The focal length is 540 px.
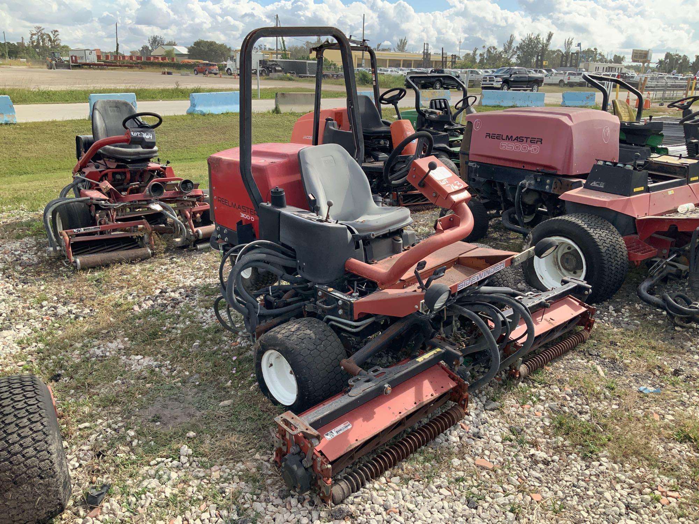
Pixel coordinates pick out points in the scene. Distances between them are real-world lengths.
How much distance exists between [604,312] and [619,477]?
2027 mm

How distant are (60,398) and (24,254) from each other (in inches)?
123

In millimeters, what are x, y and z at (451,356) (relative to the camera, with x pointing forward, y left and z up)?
(3105, -593, -548)

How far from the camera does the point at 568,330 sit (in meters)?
3.84

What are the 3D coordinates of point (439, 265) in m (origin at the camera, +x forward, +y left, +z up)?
(3.31, -0.55, -0.02)

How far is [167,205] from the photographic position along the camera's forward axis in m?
5.99

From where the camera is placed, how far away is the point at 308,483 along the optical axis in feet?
8.11

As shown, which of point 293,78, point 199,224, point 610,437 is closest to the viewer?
point 610,437

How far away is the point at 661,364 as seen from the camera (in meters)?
3.69

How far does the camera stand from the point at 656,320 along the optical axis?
4297mm

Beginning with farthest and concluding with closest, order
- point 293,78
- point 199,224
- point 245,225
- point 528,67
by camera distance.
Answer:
point 528,67 > point 293,78 > point 199,224 > point 245,225

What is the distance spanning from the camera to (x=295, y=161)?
154 inches

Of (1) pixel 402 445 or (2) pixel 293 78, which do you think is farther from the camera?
(2) pixel 293 78

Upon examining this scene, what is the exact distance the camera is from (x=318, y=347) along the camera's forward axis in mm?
2982

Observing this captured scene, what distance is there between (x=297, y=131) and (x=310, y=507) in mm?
5895

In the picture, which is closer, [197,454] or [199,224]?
[197,454]

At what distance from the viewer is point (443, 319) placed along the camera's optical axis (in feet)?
10.6

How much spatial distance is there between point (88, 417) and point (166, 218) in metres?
3.56

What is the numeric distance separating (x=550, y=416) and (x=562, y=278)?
1300 millimetres

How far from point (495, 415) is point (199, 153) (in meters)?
11.0

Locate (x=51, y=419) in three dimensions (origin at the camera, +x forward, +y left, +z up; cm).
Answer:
(248, 138, -73)

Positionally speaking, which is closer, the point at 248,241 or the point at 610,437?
the point at 610,437

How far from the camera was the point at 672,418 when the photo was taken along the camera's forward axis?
3143 mm
